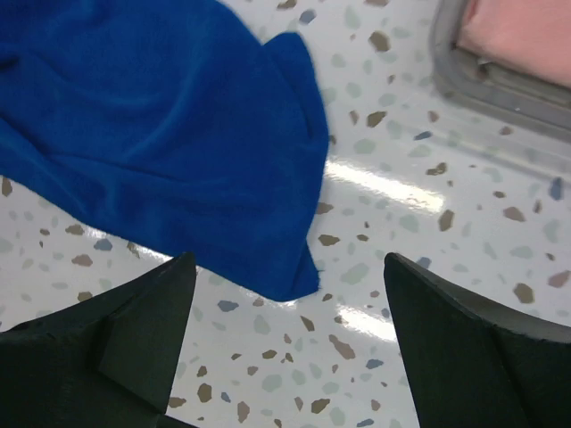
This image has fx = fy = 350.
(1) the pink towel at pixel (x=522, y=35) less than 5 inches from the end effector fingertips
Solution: no
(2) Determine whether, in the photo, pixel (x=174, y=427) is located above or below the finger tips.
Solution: below
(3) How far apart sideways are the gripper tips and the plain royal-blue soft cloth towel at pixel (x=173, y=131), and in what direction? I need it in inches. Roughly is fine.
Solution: 4 left
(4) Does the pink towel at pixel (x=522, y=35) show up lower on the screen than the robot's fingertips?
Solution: no
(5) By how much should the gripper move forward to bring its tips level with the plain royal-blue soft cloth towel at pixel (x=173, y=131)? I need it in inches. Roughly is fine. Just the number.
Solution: 7
